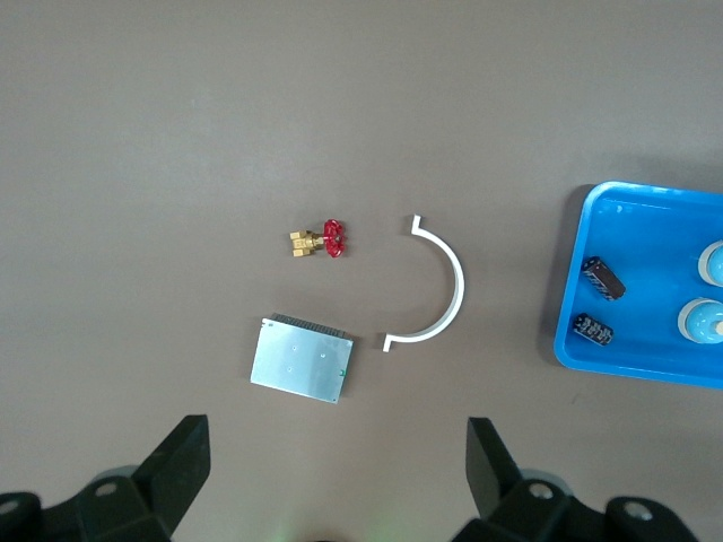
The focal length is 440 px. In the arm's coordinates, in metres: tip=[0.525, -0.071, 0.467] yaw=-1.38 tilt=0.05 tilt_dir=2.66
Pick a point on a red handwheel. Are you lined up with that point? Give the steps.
Red handwheel: pixel (334, 237)
Spot straight below the gripper: (368, 277)
Offset right in the picture ~ -0.043 m
Offset up in the picture ~ 0.059 m
Picture right, in the arm's axes = (cos(yaw), sin(yaw)) = (cos(-1.38), sin(-1.38)) = (0.190, -0.982)
Picture up, in the arm's axes = (-sin(yaw), cos(yaw)) = (0.982, 0.190)
Move = offset right * picture right + offset up * picture up = -0.043 * (0.190, -0.982) + 0.059 * (0.982, 0.190) = (0.050, 0.053) m
Target = tip + move = (0.525, -0.071) + (0.050, 0.053) = (0.575, -0.018) m
Length of the move = sqrt(0.050**2 + 0.053**2) = 0.073 m
Lined up (within 0.02 m)? 0.073 >= 0.02, so no
